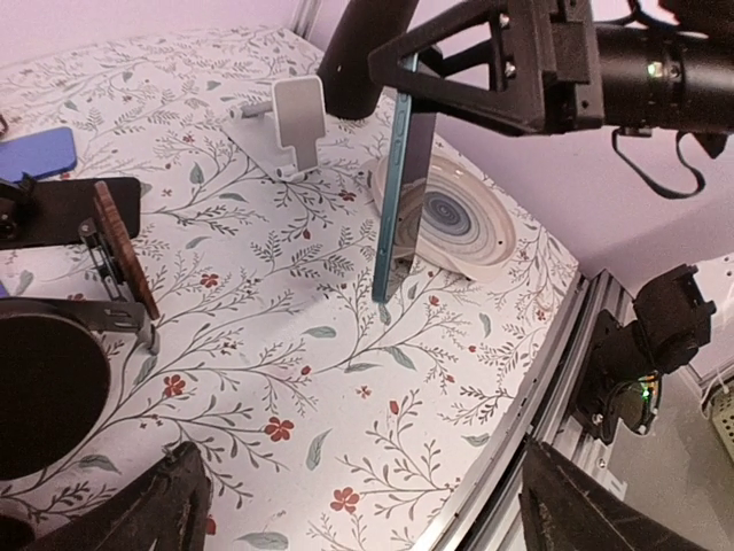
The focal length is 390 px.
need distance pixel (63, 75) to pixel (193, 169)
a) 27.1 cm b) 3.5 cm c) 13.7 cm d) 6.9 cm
a) 27.1 cm
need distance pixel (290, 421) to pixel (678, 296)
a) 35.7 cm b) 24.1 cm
a) 35.7 cm
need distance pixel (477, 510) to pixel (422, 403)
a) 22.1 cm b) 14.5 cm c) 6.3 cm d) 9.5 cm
d) 9.5 cm
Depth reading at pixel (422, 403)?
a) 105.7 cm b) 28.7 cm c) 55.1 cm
b) 28.7 cm
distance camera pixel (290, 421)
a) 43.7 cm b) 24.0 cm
b) 24.0 cm
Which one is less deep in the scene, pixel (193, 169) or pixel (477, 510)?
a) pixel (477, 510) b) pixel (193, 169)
a) pixel (477, 510)
